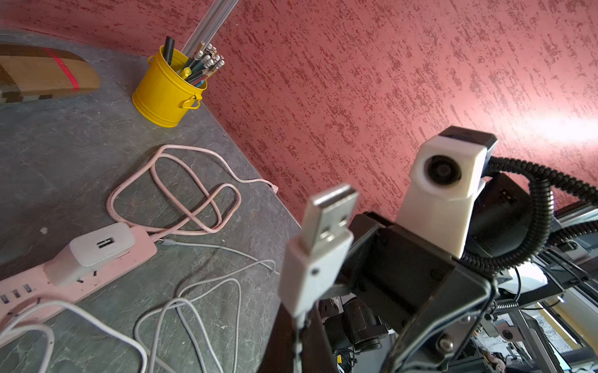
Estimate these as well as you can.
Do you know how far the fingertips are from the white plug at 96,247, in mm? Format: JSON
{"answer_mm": 201}
